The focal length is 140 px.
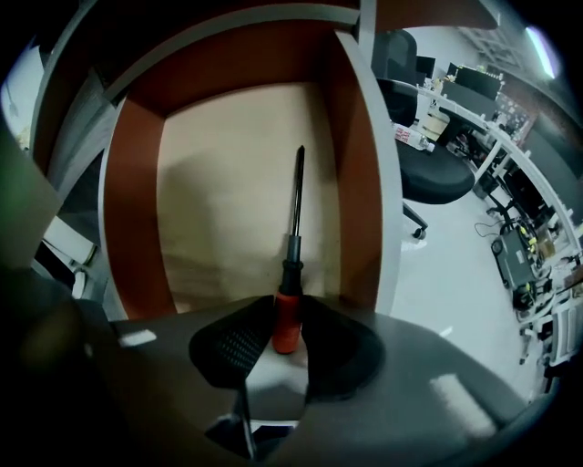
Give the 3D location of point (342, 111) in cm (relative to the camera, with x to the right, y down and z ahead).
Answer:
(3.6, -7.8, 7.1)

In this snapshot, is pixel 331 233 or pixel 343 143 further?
pixel 331 233

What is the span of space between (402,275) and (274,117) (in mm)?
767

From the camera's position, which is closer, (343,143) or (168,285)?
(343,143)

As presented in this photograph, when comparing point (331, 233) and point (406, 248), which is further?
point (406, 248)

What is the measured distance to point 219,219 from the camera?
0.348 feet

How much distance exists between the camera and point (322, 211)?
0.342 ft

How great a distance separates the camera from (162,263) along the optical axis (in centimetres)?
10.4

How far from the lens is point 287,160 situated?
0.332ft

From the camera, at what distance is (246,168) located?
103 mm

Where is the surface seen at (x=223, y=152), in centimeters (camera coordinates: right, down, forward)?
(-5.5, -6.4, 10.1)

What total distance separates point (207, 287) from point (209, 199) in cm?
7.9

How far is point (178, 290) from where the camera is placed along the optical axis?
4.24 inches

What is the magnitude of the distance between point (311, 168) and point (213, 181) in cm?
8.0

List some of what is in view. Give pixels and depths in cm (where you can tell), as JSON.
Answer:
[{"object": "black office chair", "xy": [438, 168]}, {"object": "open drawer", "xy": [219, 154], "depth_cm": 10.1}, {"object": "screwdriver", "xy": [292, 265], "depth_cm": 9.8}]

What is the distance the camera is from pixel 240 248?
108 millimetres

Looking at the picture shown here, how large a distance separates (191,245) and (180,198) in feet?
0.143

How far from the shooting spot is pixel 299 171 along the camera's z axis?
98 millimetres
